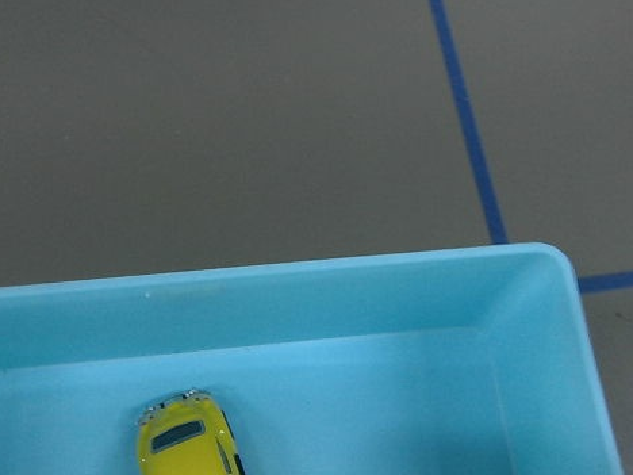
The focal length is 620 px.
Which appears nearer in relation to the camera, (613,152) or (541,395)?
(541,395)

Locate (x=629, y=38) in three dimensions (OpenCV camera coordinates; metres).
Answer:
(0.226, -0.144, 0.446)

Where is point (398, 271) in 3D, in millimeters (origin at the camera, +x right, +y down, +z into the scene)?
(37, 15, 284)

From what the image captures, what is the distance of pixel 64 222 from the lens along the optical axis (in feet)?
1.33

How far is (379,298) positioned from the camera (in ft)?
1.03

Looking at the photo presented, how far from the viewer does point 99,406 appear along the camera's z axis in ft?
1.15

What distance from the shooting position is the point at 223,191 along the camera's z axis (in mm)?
410

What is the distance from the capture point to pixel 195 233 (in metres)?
0.40

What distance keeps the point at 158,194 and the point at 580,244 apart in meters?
0.27

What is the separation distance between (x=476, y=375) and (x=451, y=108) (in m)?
0.18

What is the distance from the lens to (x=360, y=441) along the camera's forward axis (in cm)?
34.4

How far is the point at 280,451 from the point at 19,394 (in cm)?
15.0

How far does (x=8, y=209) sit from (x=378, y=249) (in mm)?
243

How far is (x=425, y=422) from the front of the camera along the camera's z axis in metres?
0.35

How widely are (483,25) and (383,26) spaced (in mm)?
72

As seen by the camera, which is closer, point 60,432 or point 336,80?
point 60,432

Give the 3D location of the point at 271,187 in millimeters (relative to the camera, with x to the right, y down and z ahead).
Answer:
(-30, -33, 410)

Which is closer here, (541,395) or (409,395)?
(541,395)

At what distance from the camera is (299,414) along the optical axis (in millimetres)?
348

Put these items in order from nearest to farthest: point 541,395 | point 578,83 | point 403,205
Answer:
point 541,395, point 403,205, point 578,83

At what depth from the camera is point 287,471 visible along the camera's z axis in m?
0.34

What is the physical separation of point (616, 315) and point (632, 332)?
13 mm

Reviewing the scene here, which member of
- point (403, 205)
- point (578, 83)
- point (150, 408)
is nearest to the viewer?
point (150, 408)
